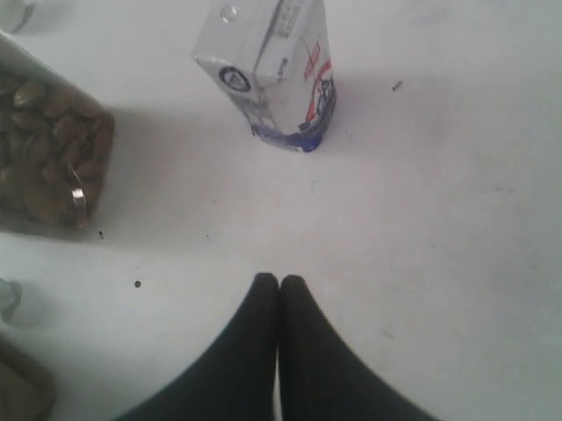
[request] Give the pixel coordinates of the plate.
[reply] no plate in this image
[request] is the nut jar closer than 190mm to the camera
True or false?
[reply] false
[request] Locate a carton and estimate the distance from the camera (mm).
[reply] (277, 71), 168mm
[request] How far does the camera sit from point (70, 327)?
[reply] 270mm
